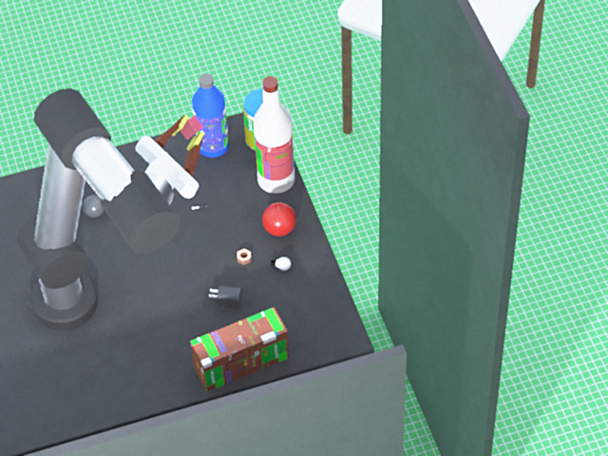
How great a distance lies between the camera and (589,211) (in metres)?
4.770

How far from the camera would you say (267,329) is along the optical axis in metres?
3.369

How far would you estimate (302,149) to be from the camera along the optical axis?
16.149 ft

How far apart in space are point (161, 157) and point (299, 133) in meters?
1.753

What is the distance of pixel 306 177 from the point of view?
15.961 ft

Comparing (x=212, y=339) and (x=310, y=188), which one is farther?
(x=310, y=188)

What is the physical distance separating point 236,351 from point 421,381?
108.0 centimetres

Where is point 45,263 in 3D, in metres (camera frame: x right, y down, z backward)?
(-0.478, 0.066, -3.325)

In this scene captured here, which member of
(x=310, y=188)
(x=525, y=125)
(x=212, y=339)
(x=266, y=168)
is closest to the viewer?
(x=525, y=125)

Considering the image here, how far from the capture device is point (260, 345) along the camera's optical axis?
3361 mm

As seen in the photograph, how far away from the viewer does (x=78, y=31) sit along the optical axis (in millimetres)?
5206

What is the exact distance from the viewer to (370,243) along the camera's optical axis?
15.507 ft

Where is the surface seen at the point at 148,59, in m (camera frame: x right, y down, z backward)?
(-0.443, -0.481, -5.135)

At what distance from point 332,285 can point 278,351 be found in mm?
207

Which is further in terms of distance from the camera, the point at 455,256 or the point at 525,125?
the point at 455,256

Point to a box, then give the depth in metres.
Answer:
[240, 349], 3.345 metres

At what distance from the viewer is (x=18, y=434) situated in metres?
3.357

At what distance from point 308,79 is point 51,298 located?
1782 mm
